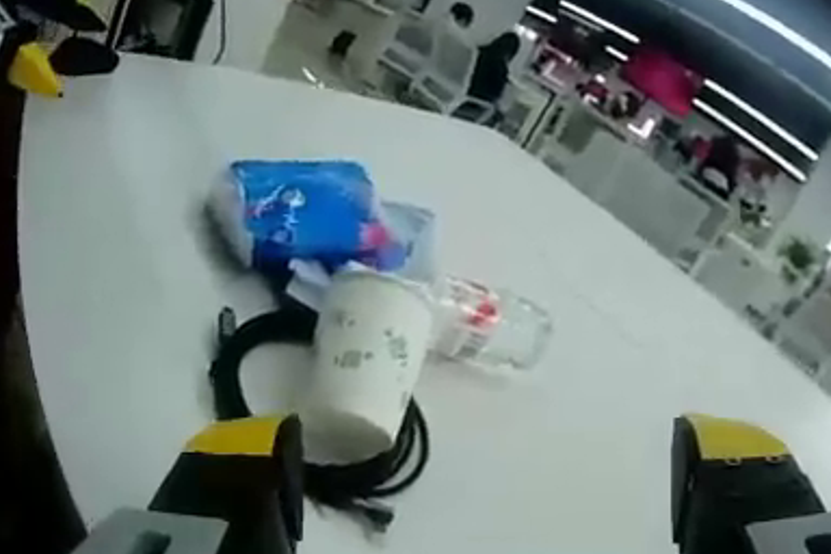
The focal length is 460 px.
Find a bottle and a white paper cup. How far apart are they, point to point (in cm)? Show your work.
Bottle: pixel (487, 327), depth ≈ 33.5 cm
White paper cup: pixel (377, 317), depth ≈ 23.6 cm
Difference in the image plane ≈ 6.6 cm
Depth difference = 33.5 − 23.6 = 9.9 cm
Straight-line distance = √(difference in the image plane² + depth difference²) = √(6.6² + 9.9²) = 11.9 cm
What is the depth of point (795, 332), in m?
2.552
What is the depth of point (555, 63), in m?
3.946
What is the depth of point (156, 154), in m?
0.350
